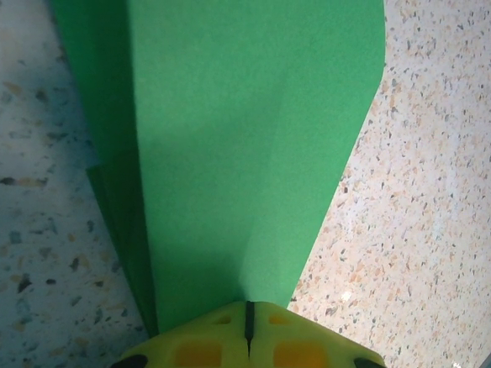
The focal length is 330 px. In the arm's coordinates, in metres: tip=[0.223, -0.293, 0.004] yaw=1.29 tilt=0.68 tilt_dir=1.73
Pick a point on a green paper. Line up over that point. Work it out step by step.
Green paper: at (255, 90)
Going straight down, the gripper lands at: (244, 317)
Offset right in the picture ≈ -0.004 m
Offset up in the picture ≈ 0.061 m
Picture right, in the arm's axes = (cos(yaw), sin(yaw)) = (cos(1.29), sin(1.29)) = (0.277, 0.961)
Picture up, in the arm's axes = (-sin(yaw), cos(yaw)) = (-0.961, 0.277)
Move = offset right × picture right + offset up × picture up = -0.004 × (0.277, 0.961) + 0.061 × (-0.961, 0.277) = (-0.060, 0.013) m
Target = tip + move = (0.223, -0.293) + (-0.060, 0.013) = (0.163, -0.280) m
Length of the move = √((-0.060)² + 0.013²) = 0.061 m
Lined up already (within 0.02 m)? 0.061 ≥ 0.02, so no
